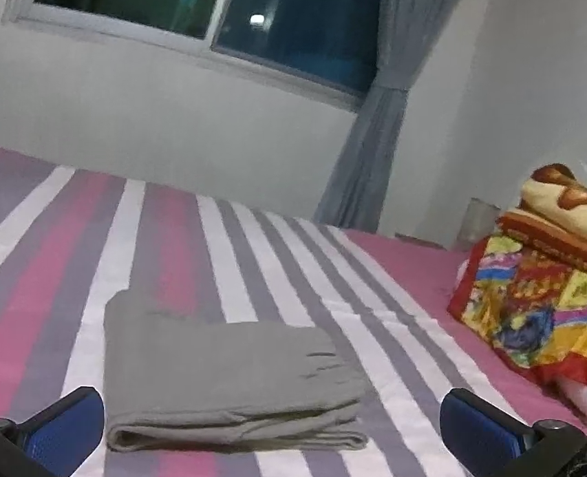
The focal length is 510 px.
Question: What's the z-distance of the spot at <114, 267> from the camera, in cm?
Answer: 80.5 cm

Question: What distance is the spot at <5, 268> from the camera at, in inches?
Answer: 26.7 in

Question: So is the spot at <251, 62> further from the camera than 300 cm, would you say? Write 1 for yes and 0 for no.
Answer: 0

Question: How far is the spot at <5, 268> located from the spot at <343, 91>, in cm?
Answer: 179.7 cm

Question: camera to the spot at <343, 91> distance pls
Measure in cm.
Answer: 220.7 cm

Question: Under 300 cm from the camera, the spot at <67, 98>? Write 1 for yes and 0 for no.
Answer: 1

